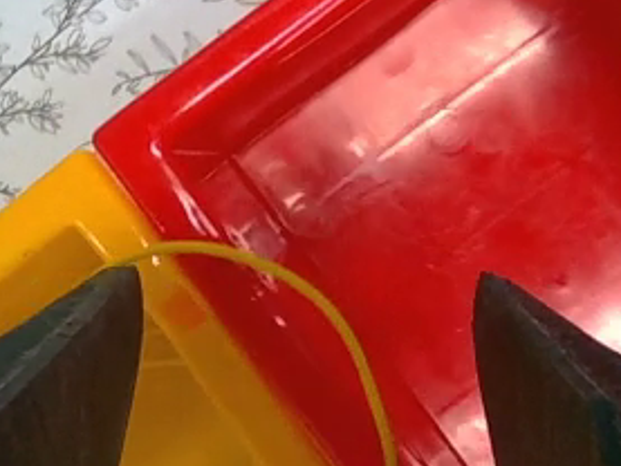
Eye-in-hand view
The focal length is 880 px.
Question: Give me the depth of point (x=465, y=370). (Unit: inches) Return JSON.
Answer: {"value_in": 9.1}

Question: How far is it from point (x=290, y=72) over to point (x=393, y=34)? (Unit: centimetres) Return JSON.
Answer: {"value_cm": 5.6}

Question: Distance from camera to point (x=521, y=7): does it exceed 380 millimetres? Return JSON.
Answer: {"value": false}

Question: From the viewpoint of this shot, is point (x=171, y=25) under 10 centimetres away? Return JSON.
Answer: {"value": false}

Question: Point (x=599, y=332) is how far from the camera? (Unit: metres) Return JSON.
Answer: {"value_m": 0.231}

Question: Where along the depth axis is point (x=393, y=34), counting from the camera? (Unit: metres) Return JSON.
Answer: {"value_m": 0.225}

